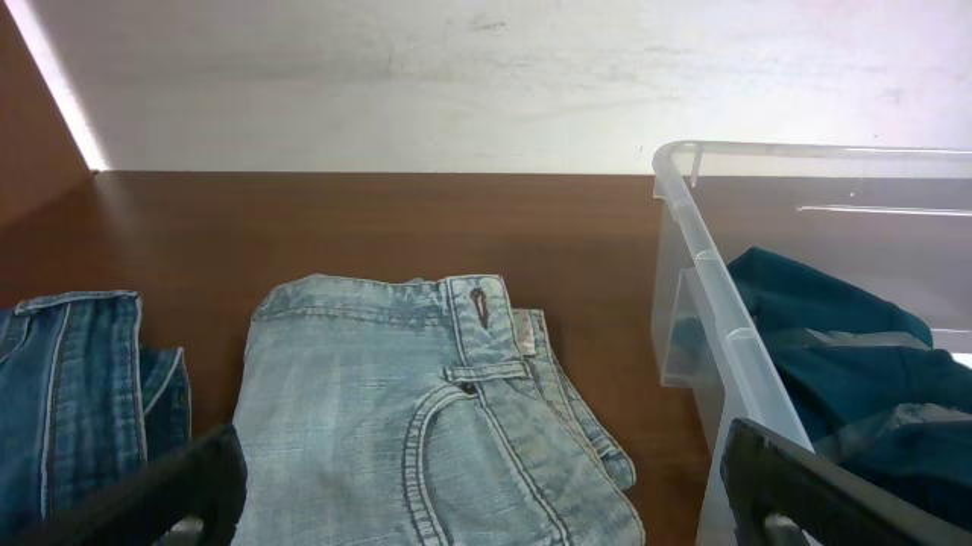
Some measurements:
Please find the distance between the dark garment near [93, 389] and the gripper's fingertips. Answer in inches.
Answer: 10.7 in
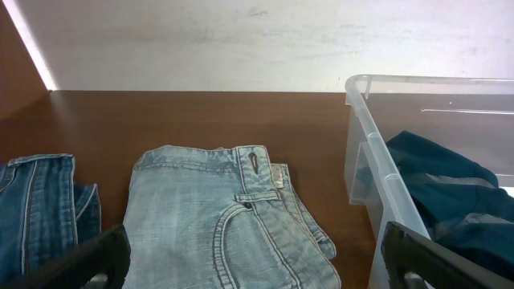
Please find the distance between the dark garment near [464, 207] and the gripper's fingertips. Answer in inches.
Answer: 8.7 in
